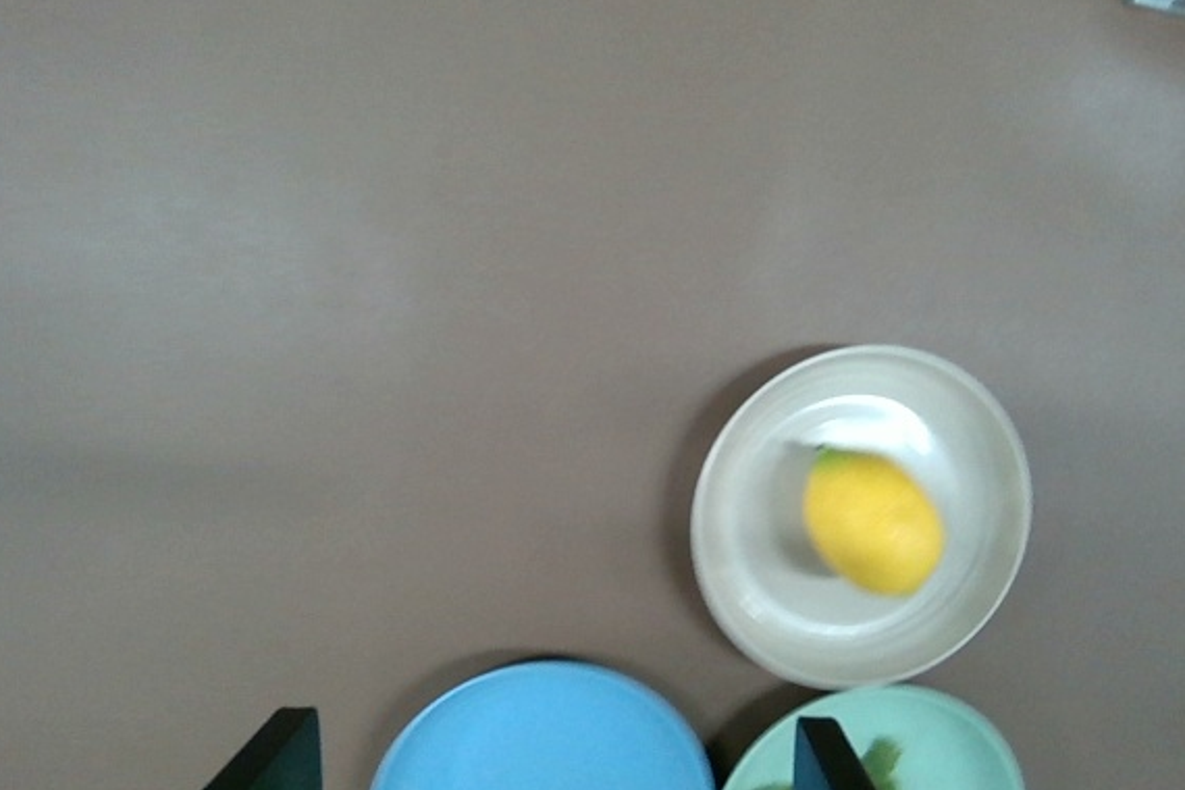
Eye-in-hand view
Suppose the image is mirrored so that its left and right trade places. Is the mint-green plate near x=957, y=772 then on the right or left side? left
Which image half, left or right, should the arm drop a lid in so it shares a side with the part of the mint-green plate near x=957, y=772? right
